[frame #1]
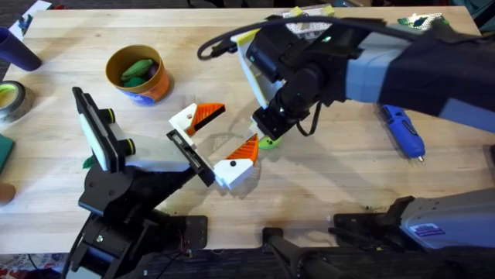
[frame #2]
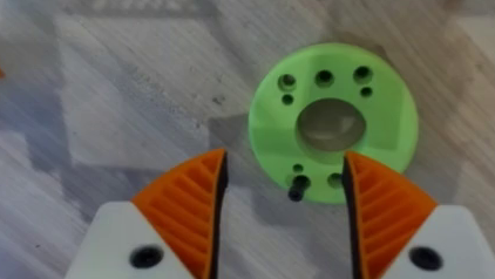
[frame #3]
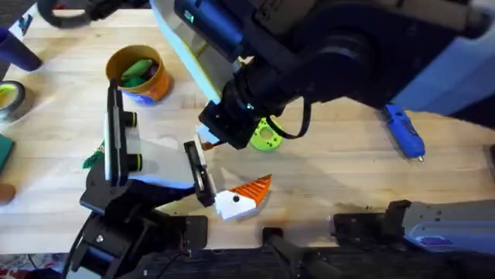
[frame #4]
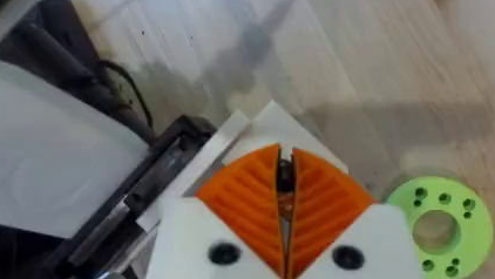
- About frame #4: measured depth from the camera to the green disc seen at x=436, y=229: 35.7 cm
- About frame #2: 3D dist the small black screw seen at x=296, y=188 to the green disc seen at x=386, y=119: 6.0 cm
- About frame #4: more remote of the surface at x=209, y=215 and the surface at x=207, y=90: The surface at x=207, y=90
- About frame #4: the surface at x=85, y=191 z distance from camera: 19.2 cm
